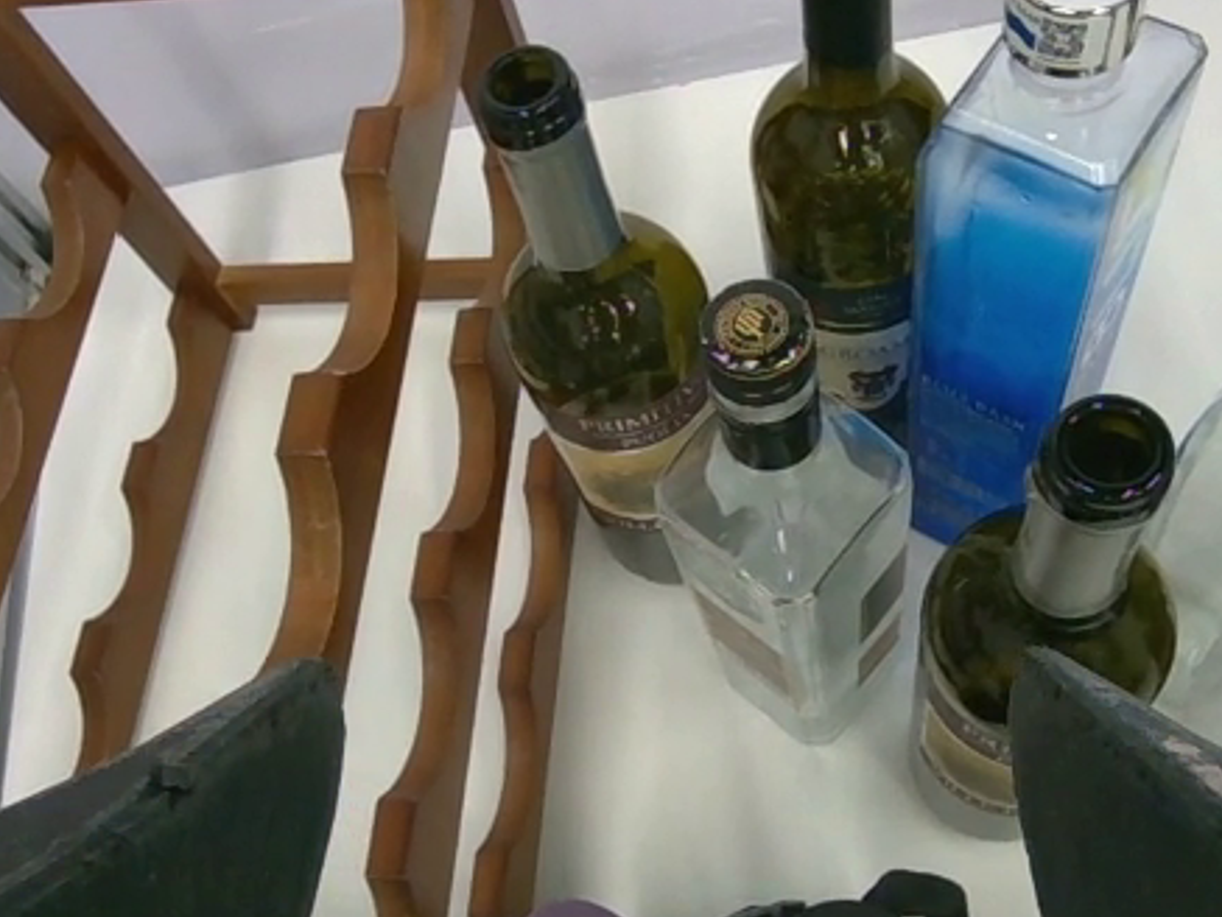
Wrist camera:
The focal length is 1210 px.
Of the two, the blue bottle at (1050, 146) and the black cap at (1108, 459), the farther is the blue bottle.
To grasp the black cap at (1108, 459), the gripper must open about 1.1 inches.
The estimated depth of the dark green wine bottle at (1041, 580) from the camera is 12.1 inches.
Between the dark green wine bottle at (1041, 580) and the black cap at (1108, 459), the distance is 2.0 inches.
